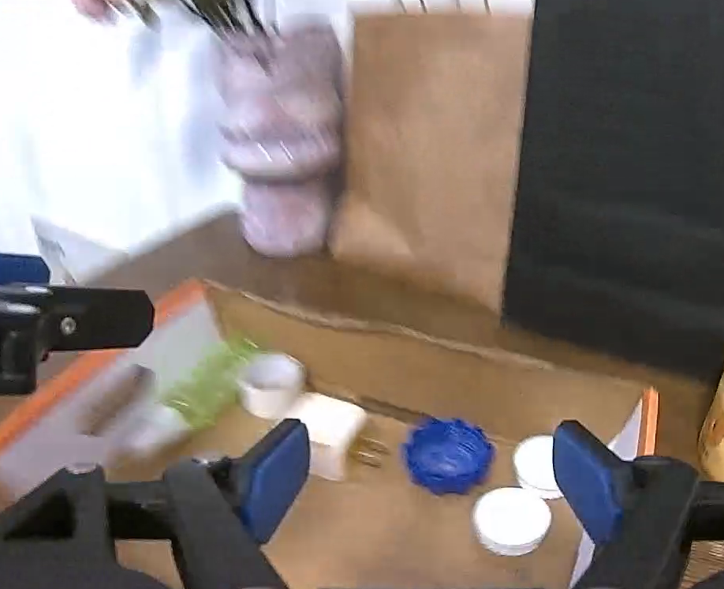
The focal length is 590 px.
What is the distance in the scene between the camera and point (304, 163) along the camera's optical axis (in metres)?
0.59

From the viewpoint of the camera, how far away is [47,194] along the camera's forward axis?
118.0 centimetres

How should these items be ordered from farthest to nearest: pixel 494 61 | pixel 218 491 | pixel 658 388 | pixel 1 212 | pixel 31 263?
pixel 1 212 > pixel 494 61 > pixel 658 388 > pixel 31 263 > pixel 218 491

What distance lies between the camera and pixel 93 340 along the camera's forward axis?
0.16 metres

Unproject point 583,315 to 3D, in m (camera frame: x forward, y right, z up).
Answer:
(0.463, 0.182, -0.018)

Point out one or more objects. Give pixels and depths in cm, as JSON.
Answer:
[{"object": "blue cap", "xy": [449, 452], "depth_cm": 34.8}, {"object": "flat cardboard box", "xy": [433, 346], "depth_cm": 37.2}, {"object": "green bottle", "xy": [210, 380], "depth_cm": 42.0}]

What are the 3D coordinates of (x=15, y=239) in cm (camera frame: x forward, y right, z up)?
(140.1, -95.3, 14.6)

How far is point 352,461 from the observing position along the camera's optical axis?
36.6cm

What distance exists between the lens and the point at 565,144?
16.40 inches

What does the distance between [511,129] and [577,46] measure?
105 mm

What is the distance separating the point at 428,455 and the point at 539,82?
28.2cm

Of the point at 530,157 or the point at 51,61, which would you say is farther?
the point at 51,61

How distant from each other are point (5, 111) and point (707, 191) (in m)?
1.42

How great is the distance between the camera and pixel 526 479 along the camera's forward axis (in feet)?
1.08

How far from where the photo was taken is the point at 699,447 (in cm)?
34.9

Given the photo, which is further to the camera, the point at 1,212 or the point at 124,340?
the point at 1,212

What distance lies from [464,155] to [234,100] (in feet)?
0.79

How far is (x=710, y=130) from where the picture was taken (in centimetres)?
34.4
